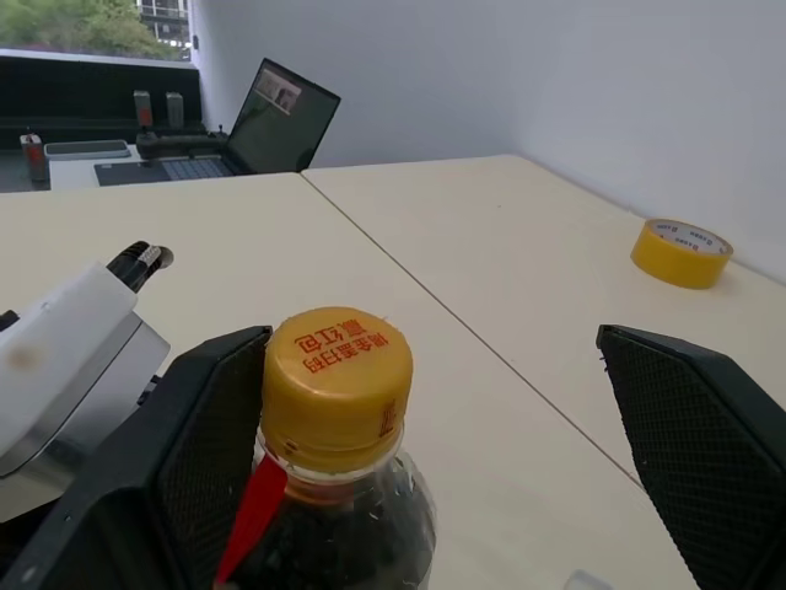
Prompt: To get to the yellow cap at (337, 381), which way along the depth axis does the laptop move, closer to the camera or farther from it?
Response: closer

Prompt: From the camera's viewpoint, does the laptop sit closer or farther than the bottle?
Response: farther

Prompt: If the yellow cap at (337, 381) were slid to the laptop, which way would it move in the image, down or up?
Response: up

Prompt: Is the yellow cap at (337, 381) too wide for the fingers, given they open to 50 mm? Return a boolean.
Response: False

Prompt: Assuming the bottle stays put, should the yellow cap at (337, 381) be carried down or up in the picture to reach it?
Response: down

